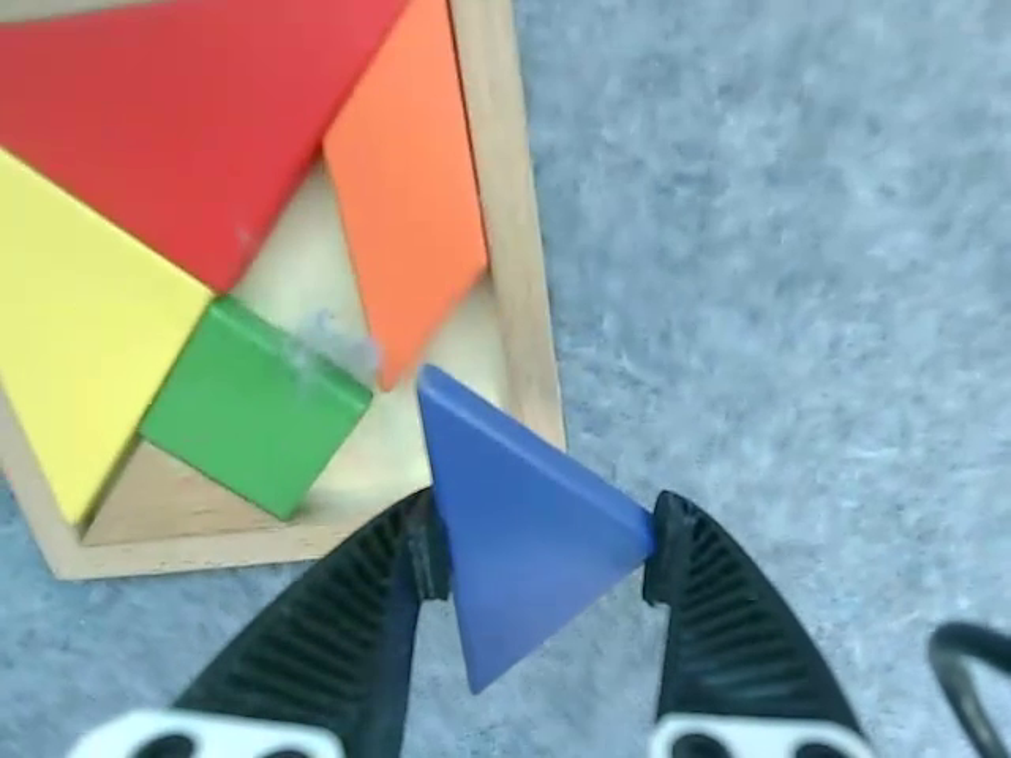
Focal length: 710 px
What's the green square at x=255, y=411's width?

Somewhere near 0.035 metres.

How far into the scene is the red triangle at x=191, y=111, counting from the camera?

I'd say 0.123 metres.

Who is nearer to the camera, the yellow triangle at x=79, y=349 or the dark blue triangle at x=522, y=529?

The dark blue triangle is closest.

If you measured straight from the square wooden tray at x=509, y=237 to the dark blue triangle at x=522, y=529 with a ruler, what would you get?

Straight line: 0.053 metres.

